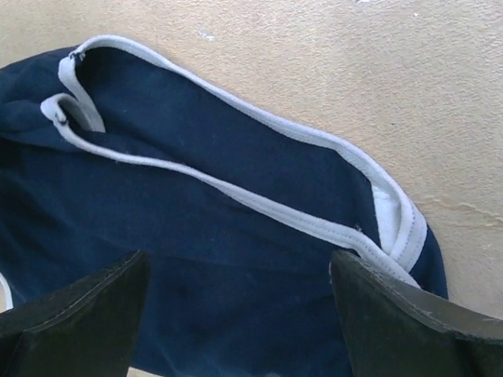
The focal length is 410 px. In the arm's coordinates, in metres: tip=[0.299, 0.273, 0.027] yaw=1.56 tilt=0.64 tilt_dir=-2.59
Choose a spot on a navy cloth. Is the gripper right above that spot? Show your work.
Navy cloth: pixel (240, 316)
Where the gripper would land: (252, 241)
Offset right in the picture ~ -0.005 m
Offset up in the picture ~ -0.034 m
Picture right, in the arm's axes = (cos(yaw), sin(yaw)) = (cos(1.56), sin(1.56)) = (0.011, 1.000)
Picture up, in the arm's axes = (-sin(yaw), cos(yaw)) = (-1.000, 0.011)
Move = offset right * picture right + offset up * picture up = -0.005 * (0.011, 1.000) + (-0.034) * (-1.000, 0.011) = (0.034, -0.005) m
Target = tip + move = (0.299, 0.273) + (0.034, -0.005) = (0.333, 0.268) m
Distance to move = sqrt(0.034**2 + (-0.005)**2) = 0.034 m
Lined up (within 0.02 m)? 0.034 >= 0.02, so no
